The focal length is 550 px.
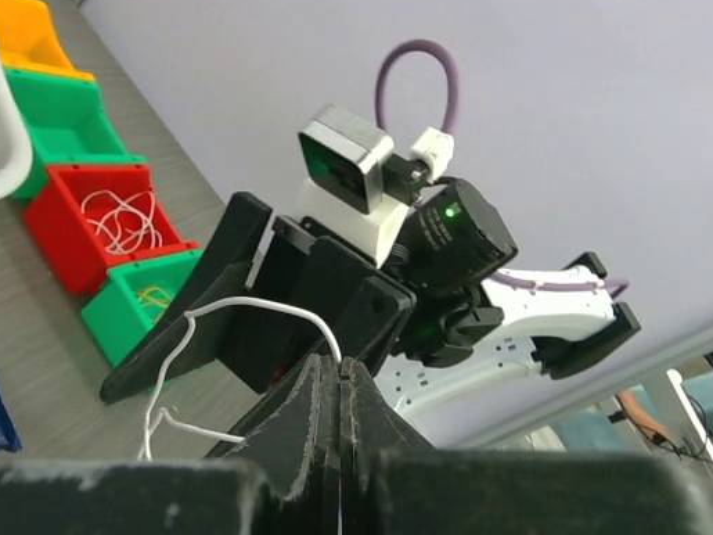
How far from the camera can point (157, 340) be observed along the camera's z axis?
255mm

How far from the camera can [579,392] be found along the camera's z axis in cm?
84.4

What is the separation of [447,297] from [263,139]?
60.1 centimetres

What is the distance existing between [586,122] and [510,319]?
0.433 m

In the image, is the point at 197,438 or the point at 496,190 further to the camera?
the point at 496,190

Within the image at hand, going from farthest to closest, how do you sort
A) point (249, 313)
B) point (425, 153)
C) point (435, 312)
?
1. point (435, 312)
2. point (249, 313)
3. point (425, 153)

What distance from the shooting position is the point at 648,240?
2.511 ft

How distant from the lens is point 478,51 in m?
0.766

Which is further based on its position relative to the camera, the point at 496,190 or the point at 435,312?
the point at 496,190

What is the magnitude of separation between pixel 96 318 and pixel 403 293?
0.406 meters

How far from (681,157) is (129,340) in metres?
0.717

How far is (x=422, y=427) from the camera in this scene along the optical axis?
37.07 inches

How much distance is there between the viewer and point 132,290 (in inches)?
22.62

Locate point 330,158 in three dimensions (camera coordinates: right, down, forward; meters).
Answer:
(-0.012, -0.051, 0.258)

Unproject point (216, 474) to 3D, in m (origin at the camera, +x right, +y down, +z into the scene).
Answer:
(-0.009, 0.013, 0.034)

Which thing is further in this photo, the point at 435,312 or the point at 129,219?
the point at 129,219

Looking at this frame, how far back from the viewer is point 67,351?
1.714 ft

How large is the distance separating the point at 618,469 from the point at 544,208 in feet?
2.656

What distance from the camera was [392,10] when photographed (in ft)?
2.572

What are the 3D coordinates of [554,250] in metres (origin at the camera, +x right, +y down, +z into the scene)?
(0.291, -0.025, 0.805)

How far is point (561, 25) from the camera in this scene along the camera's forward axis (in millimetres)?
728

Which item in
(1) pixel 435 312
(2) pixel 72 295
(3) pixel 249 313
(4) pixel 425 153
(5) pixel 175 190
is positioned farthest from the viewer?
(5) pixel 175 190

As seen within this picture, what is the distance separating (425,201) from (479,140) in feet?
1.591
